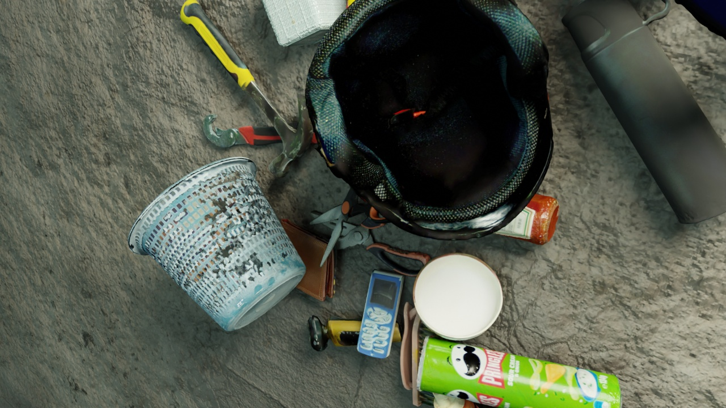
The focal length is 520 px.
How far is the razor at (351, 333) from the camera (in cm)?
81.7
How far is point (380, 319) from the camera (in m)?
0.757
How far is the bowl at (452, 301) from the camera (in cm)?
68.9
